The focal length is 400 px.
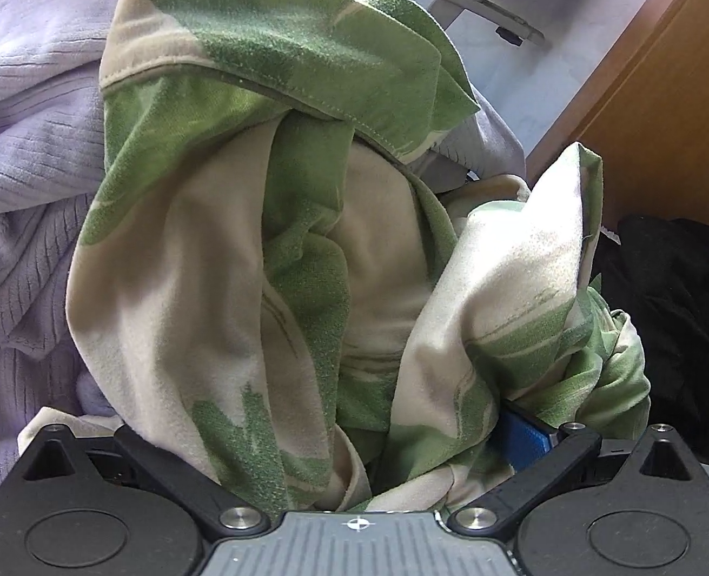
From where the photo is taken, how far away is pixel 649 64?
1.052ft

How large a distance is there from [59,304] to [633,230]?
48.6 centimetres

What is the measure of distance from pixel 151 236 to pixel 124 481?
6.0cm

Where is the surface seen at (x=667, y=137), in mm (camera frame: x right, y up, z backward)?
(414, 206, -385)

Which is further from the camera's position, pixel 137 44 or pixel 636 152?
pixel 636 152

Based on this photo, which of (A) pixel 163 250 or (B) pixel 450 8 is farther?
(B) pixel 450 8

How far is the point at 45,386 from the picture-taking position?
0.139m

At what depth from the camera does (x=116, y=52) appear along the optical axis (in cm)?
7.1

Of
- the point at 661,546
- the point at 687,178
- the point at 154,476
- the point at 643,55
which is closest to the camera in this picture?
the point at 661,546

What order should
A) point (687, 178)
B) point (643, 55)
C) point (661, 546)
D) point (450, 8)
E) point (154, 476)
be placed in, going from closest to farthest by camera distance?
point (661, 546) → point (154, 476) → point (643, 55) → point (687, 178) → point (450, 8)

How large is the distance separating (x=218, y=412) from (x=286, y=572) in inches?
1.64

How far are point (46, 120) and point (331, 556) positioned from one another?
16.9cm

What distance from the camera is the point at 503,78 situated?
0.732m

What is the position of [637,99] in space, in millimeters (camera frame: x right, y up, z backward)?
(351, 239, -368)

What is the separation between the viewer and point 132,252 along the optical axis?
81 millimetres

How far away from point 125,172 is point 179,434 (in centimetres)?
5.7

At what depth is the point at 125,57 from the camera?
71 millimetres

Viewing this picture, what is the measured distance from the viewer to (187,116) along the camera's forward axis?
0.076m

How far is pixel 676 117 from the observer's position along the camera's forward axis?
1.166 ft

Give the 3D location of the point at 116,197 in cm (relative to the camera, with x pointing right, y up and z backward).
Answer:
(-5.1, 2.0, -7.4)

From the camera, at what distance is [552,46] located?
59.3 centimetres

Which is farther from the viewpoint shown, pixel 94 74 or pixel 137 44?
pixel 94 74
